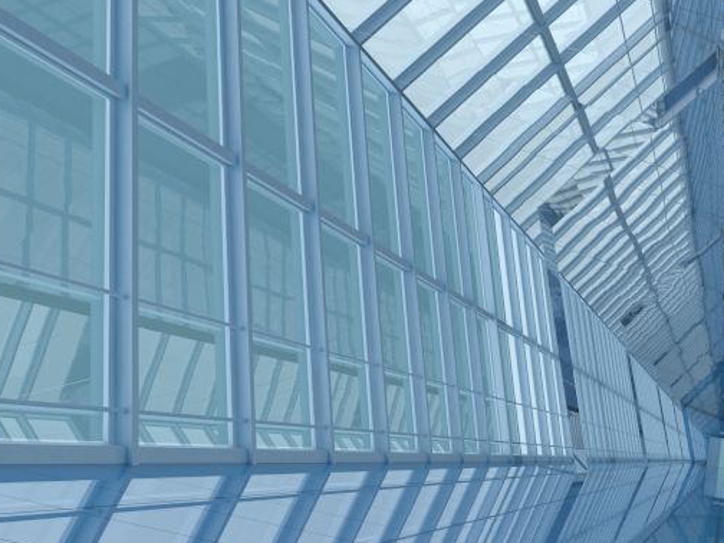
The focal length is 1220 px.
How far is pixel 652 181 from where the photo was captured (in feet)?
50.8

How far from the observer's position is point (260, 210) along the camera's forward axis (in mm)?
32012

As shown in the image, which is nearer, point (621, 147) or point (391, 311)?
point (621, 147)

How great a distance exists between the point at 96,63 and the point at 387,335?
1547 centimetres

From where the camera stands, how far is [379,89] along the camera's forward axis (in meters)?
34.9

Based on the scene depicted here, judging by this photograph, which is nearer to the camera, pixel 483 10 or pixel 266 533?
pixel 266 533

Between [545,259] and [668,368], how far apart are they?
37.4m

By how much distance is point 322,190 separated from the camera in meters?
31.8

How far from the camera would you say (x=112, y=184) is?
8105 millimetres

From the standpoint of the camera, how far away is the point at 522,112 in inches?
569

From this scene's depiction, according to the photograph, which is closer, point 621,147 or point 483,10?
point 483,10

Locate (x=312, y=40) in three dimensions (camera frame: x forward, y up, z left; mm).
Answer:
(35870, 6749, 1522)

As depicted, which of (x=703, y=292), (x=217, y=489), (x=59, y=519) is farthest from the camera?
(x=703, y=292)

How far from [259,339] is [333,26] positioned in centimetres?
1685

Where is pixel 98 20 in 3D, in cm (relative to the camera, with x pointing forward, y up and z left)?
(4002, 815, 864)

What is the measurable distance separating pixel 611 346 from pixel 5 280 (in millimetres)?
18724

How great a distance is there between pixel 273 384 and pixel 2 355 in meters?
11.5

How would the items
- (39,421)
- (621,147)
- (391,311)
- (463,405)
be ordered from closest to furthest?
(621,147)
(391,311)
(463,405)
(39,421)

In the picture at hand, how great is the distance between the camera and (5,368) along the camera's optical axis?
3692cm

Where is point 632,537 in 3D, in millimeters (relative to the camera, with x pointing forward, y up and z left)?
(9171, -1849, -1943)

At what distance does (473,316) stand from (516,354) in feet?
8.36

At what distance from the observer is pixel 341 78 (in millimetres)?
34694

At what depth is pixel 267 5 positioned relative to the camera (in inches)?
1463
